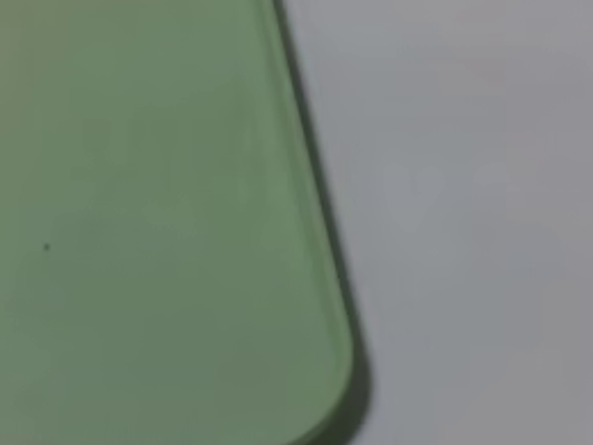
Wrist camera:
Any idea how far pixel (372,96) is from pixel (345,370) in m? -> approx. 0.109 m
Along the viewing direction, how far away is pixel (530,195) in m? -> approx. 0.442 m
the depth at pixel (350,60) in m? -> approx. 0.475 m
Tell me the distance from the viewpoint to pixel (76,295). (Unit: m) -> approx. 0.420 m
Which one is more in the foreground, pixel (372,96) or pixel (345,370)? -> pixel (345,370)
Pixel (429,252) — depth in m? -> approx. 0.430 m
